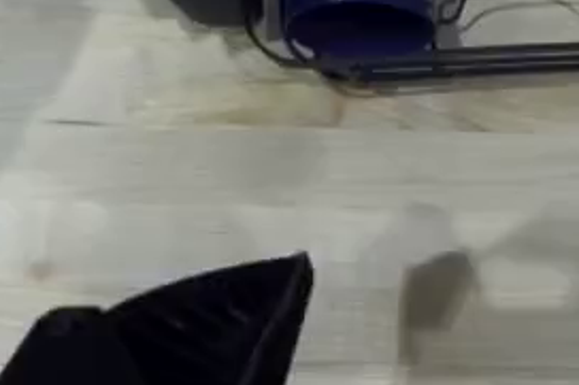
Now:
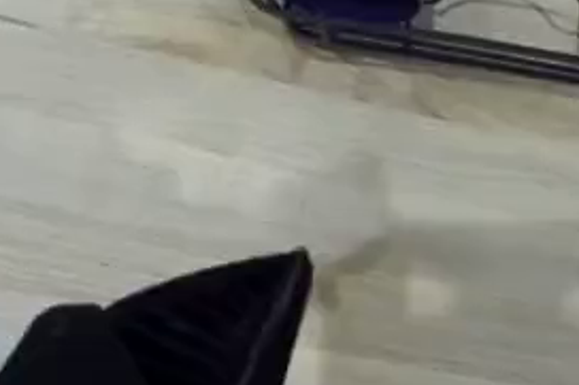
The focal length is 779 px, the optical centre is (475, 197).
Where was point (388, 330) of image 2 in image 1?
[473, 347]
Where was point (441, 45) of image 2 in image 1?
[469, 60]
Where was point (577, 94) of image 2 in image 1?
out of view
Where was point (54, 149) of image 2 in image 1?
[136, 233]
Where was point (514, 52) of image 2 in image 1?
[542, 50]
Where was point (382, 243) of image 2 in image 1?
[451, 263]
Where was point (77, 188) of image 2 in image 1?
[163, 264]
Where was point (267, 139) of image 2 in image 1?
[324, 184]
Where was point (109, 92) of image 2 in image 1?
[175, 170]
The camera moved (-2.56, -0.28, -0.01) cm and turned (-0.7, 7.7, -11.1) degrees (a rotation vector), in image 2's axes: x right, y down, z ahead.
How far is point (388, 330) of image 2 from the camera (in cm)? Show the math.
Match in image 1: (473, 347)
Lens distortion: small
Without the rotation = (473, 347) rotated by (0.7, -7.7, 11.1) degrees = (340, 326)
Disparity in x = 340 − 388 = -48 px
Pixels from centre = 340 − 475 = -135 px
Depth = (focal length × move right − pixels from centre × move ahead) / disparity = (779 × (-2.56) − (-135) × (-0.01)) / (-48) = (-1994.24 − 1.35) / (-48) = -1995.59 / (-48) = 41.6 cm
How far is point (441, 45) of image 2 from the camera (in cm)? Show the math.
Match in image 1: (469, 60)
Lens distortion: small
Without the rotation = (469, 60) rotated by (0.7, -7.7, 11.1) degrees = (392, 40)
Disparity in x = 392 − 441 = -49 px
Pixels from centre = 392 − 475 = -83 px
Depth = (focal length × move right − pixels from centre × move ahead) / disparity = (779 × (-2.56) − (-83) × (-0.01)) / (-49) = (-1994.24 − 0.83) / (-49) = -1995.07 / (-49) = 40.7 cm
